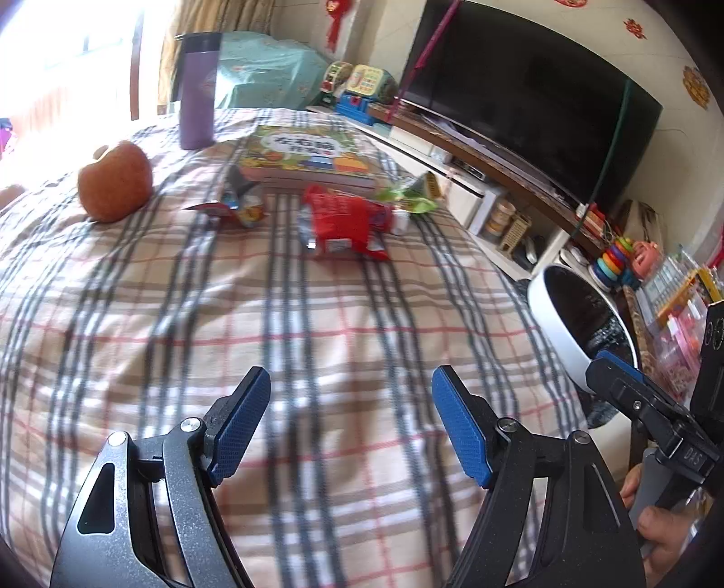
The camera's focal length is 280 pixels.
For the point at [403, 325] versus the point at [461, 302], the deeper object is the point at [461, 302].
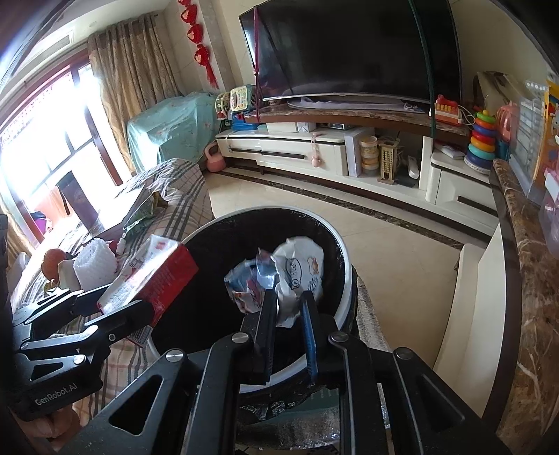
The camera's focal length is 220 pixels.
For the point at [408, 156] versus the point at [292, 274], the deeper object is the point at [408, 156].
